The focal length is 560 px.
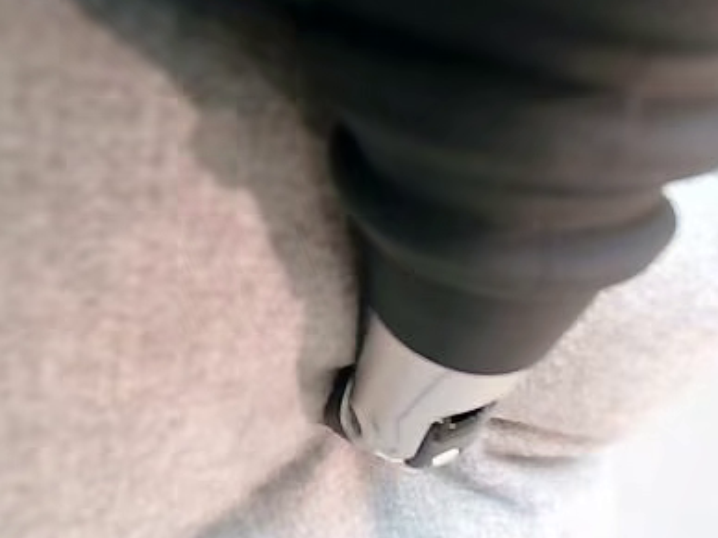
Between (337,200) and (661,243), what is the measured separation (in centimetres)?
4.2

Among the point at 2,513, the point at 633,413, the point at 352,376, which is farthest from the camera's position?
the point at 633,413

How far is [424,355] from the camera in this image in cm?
7.7

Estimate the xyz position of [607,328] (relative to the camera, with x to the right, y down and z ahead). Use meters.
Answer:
(0.043, 0.011, 0.101)

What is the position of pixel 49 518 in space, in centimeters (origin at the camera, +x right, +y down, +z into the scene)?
(-4.1, 3.3, 6.9)

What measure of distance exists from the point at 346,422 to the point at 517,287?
1.51 inches

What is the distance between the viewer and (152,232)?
0.070 m

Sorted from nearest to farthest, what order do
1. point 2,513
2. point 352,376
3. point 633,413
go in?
1. point 2,513
2. point 352,376
3. point 633,413

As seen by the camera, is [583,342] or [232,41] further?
[583,342]

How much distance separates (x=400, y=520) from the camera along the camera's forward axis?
0.106 metres

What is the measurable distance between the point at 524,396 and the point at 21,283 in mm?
89

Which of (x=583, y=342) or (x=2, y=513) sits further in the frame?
(x=583, y=342)

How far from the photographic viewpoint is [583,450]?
12.3 centimetres

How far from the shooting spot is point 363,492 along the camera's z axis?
0.105 m

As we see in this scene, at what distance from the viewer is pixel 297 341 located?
0.255ft

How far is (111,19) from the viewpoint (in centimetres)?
6.6

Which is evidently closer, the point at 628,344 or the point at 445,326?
the point at 445,326

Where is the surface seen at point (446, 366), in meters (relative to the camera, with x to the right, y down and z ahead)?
(0.012, 0.014, 0.078)

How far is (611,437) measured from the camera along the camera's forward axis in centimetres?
11.9

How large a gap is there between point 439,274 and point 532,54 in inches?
1.08

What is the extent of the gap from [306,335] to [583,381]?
0.188 feet

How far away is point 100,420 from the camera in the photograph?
0.234ft
